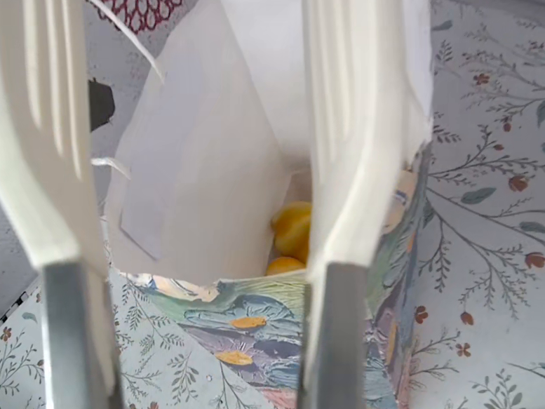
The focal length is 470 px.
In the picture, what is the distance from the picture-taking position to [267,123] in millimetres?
405

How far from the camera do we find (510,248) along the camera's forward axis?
443mm

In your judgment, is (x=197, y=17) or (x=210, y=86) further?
(x=210, y=86)

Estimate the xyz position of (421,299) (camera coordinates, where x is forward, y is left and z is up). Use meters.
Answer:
(0.442, -0.132, -0.083)

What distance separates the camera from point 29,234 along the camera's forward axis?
0.059 meters

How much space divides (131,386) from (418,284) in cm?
30.7

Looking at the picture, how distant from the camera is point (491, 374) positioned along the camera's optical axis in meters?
0.394

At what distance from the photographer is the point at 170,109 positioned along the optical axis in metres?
0.296

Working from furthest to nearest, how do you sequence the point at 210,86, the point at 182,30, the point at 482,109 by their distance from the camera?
1. the point at 482,109
2. the point at 210,86
3. the point at 182,30

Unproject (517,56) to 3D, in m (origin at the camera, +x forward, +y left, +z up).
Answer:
(0.548, -0.252, 0.142)

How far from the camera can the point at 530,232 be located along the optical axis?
44.5 centimetres

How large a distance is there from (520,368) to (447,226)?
13.4 cm

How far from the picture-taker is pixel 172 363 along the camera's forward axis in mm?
478

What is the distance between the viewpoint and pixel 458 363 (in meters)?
0.405

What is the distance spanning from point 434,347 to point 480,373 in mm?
39

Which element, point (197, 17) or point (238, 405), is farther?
point (238, 405)

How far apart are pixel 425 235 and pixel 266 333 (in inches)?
10.47

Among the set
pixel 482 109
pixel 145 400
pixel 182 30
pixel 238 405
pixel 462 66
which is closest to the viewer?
pixel 182 30

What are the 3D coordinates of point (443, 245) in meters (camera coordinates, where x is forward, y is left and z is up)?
(0.463, -0.157, -0.038)

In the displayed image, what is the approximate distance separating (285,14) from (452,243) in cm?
25.5

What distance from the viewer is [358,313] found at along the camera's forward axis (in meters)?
0.062

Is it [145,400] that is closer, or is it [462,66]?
[145,400]

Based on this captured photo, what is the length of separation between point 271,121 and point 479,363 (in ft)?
0.834
